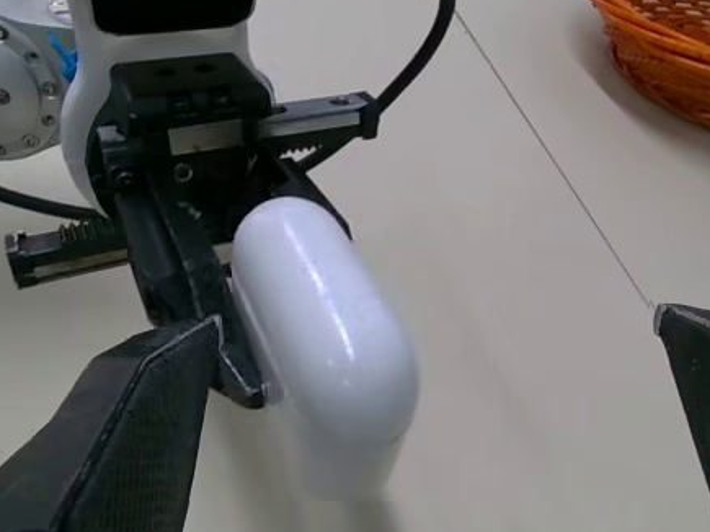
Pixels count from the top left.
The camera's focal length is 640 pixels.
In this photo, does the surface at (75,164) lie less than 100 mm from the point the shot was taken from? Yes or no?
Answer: No.
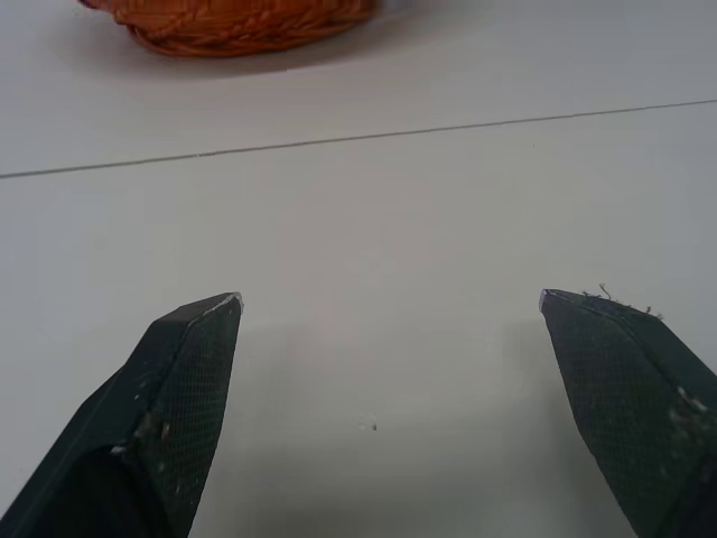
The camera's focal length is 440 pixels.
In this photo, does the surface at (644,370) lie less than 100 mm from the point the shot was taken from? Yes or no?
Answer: Yes.
